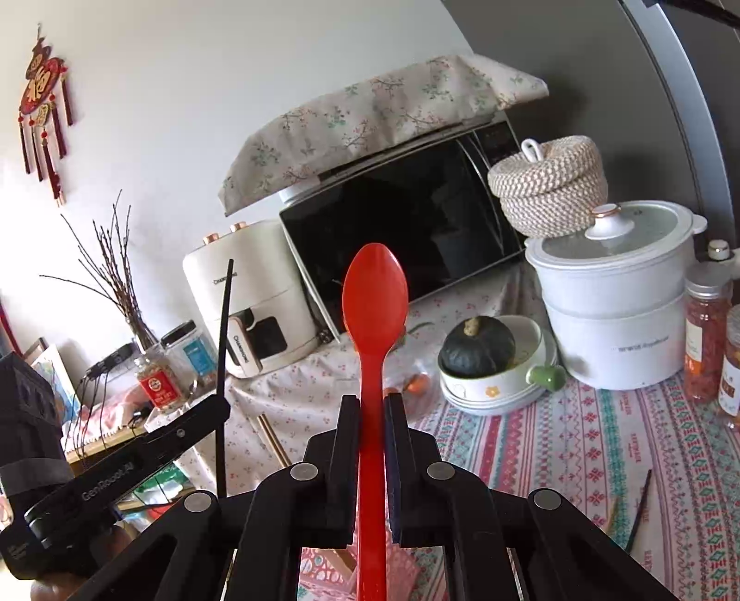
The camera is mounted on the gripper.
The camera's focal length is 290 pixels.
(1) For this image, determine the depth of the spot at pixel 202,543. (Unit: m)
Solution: Roughly 0.052 metres from the viewpoint.
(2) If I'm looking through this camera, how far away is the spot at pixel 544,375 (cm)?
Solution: I'd say 35.5 centimetres.
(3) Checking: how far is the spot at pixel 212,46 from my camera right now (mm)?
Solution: 708 millimetres or so.
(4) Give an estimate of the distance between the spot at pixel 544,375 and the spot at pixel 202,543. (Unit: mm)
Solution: Approximately 385 millimetres.
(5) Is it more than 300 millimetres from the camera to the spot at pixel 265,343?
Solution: yes
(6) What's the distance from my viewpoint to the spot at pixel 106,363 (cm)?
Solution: I'd estimate 87.2 centimetres.
